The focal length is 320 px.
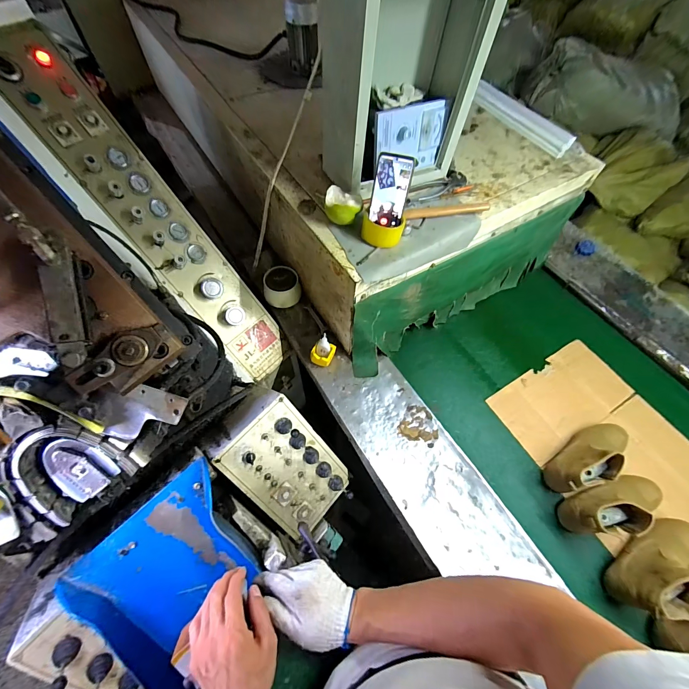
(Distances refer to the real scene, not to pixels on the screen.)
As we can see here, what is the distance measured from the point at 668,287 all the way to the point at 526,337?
1212 mm

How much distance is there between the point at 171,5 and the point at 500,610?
223.2 cm

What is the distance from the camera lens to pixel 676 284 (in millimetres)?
1621

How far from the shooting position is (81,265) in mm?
397

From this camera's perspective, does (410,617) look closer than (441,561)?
Yes

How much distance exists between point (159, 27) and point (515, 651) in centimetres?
209.4

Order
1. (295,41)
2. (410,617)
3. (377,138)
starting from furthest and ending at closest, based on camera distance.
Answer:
1. (295,41)
2. (377,138)
3. (410,617)

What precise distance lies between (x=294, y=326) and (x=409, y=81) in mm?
709

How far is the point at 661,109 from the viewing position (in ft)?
5.93

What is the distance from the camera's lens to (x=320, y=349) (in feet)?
3.07

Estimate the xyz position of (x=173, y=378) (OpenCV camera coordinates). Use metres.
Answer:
(-0.338, 0.068, 0.625)

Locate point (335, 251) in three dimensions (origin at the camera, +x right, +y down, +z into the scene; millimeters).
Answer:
(-21, -215, 727)

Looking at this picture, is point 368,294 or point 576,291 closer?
point 368,294

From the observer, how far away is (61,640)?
589mm

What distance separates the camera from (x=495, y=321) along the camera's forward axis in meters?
1.15

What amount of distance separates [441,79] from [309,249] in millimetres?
521

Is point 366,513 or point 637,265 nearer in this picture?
point 366,513

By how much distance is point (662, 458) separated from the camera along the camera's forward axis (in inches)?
36.02

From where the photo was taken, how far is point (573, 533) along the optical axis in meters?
0.80

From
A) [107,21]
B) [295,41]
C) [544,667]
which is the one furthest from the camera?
[107,21]

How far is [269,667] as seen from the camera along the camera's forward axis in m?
0.38

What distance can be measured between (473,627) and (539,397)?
795mm

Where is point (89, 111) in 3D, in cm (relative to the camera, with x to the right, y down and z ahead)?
(-63.2, -57.8, 78.3)
